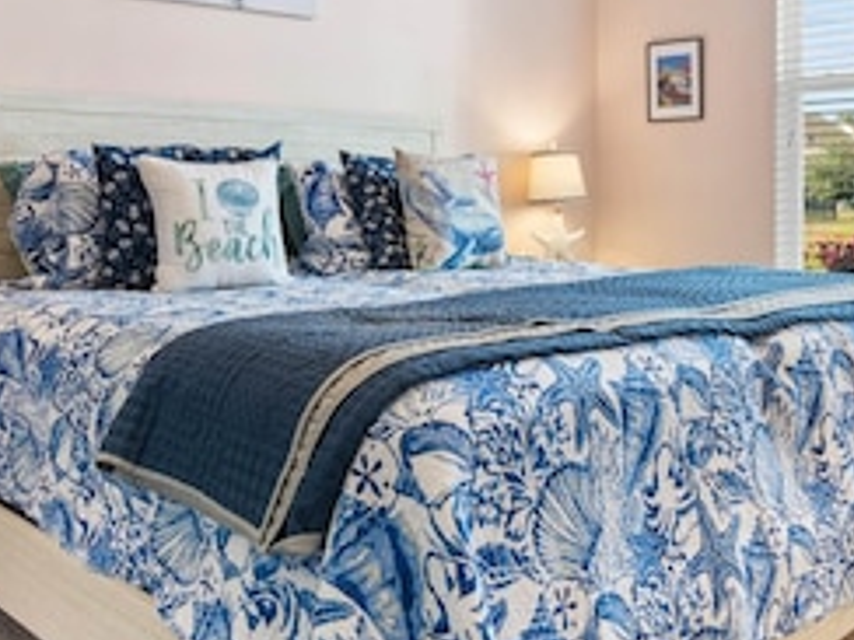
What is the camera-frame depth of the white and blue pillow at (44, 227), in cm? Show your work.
Edge pixels: (51, 152), (51, 288)
Actual size parallel to the image plane ≈ 35.8 cm
Size in the image = 288 - 152 = 136 px
Focal length ≈ 990 px
Distance = focal length · actual size / size in the image = 990 · 35.8 / 136 = 260.6 cm
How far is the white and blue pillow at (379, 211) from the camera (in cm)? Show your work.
Edge pixels: (365, 154), (387, 270)
Actual size parallel to the image plane ≈ 38.4 cm
Size in the image = √((387 - 365)² + (270 - 154)²) = 118 px
Distance = focal length · actual size / size in the image = 990 · 38.4 / 118 = 322.2 cm
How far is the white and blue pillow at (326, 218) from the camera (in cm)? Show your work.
Edge pixels: (326, 161), (335, 275)
Actual size parallel to the image plane ≈ 35.8 cm
Size in the image = √((335 - 326)² + (275 - 161)²) = 114 px
Distance = focal length · actual size / size in the image = 990 · 35.8 / 114 = 310.9 cm
